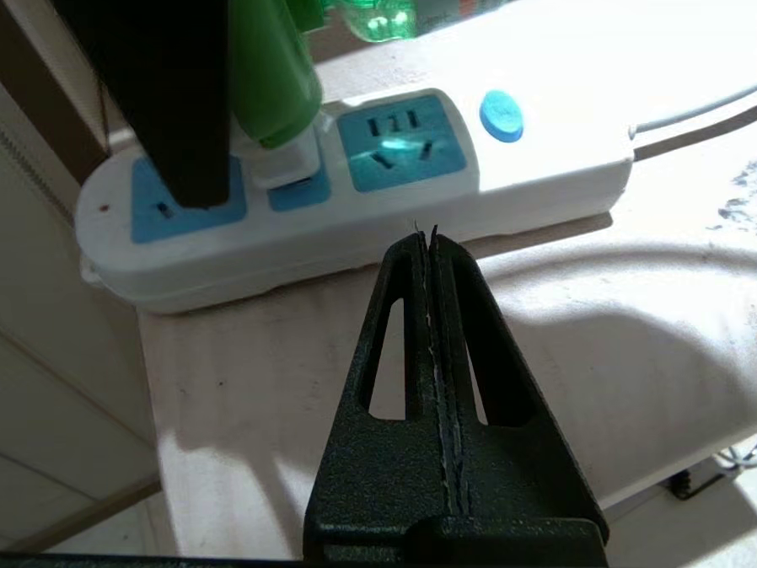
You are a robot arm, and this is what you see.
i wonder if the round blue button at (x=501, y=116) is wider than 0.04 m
no
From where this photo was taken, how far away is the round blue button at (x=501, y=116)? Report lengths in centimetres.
19.5 cm
